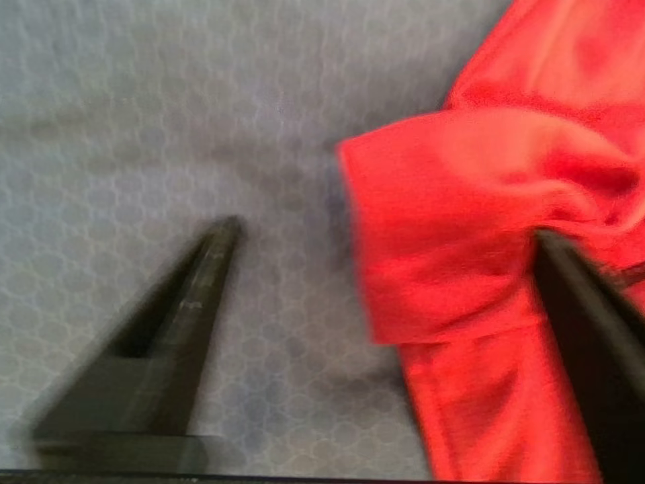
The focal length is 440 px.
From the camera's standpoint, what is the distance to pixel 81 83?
0.12 metres

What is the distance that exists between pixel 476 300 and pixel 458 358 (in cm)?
2.2

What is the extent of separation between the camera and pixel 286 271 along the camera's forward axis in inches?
5.27

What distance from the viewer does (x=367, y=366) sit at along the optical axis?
0.460 ft

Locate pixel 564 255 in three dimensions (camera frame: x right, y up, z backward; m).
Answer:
(0.058, -0.003, -0.101)

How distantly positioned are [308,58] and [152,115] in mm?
48

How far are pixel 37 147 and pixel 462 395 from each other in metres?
0.14

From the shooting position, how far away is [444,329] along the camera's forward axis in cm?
12.7

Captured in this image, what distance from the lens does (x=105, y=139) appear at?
0.12 meters

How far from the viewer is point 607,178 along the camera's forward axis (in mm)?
133

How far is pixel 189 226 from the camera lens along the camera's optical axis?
12.7 cm

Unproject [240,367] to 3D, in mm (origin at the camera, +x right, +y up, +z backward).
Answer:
(-24, -38, -132)

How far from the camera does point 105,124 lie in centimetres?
12.2

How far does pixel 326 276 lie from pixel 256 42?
0.07 meters

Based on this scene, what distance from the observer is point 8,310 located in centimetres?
11.8

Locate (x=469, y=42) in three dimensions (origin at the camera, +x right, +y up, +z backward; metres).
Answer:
(0.048, 0.065, -0.141)

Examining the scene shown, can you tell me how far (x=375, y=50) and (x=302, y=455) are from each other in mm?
128

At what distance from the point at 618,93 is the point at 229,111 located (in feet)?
0.43
